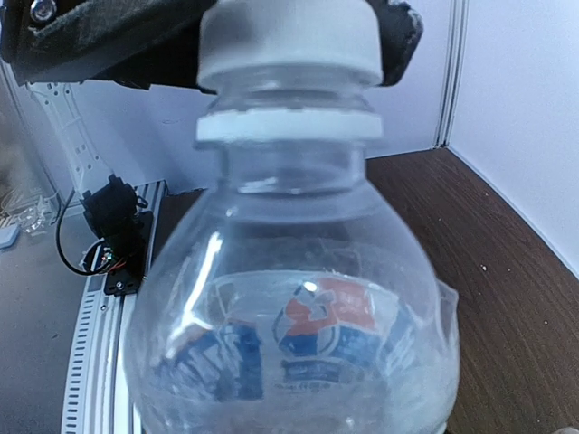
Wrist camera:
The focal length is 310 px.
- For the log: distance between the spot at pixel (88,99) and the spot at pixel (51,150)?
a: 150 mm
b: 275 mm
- a
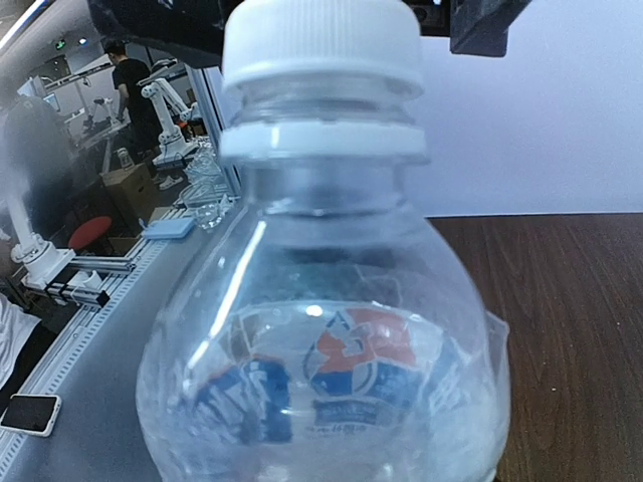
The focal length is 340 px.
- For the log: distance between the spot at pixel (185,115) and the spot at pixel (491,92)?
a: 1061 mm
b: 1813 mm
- a
